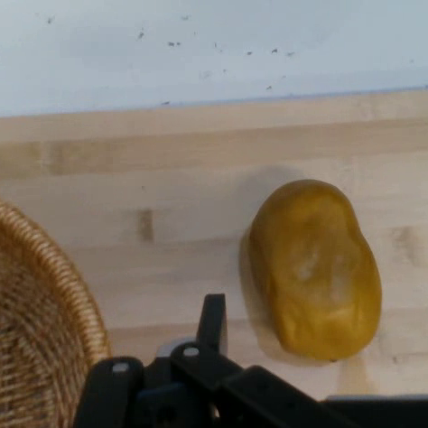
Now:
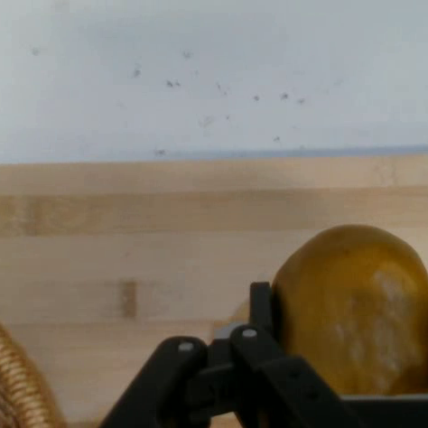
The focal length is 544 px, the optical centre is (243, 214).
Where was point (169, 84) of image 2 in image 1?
[170, 44]
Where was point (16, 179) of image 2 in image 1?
[39, 128]
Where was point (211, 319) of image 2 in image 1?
[219, 238]
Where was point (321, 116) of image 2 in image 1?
[308, 66]
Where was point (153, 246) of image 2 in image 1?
[165, 180]
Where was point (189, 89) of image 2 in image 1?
[188, 48]
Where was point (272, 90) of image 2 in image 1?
[262, 46]
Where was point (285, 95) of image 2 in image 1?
[275, 49]
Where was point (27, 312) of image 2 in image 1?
[57, 239]
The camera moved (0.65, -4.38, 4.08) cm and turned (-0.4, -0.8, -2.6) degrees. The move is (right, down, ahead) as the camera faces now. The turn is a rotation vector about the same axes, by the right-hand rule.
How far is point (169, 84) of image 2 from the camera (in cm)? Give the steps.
In image 1: (170, 44)
Lens distortion: small
Corrected for the turn = (170, 44) rotated by (0.4, 0.8, 2.6) degrees = (185, 37)
Parallax in y = 37 − 84 = -47 px
Pixels from centre = 37 − 214 = -177 px
Depth = (focal length × move down − pixels from centre × move ahead) / parallax = (544 × (-4.38) − (-177) × 4.08) / (-47) = (-2382.72 − (-722.16)) / (-47) = -1660.56 / (-47) = 35.3 cm
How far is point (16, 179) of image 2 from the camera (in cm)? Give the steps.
In image 1: (39, 128)
Lens distortion: small
Corrected for the turn = (39, 128) rotated by (0.4, 0.8, 2.6) degrees = (52, 116)
Parallax in y = 116 − 179 = -63 px
Pixels from centre = 116 − 214 = -98 px
Depth = (focal length × move down − pixels from centre × move ahead) / parallax = (544 × (-4.38) − (-98) × 4.08) / (-63) = (-2382.72 − (-399.84)) / (-63) = -1982.88 / (-63) = 31.5 cm
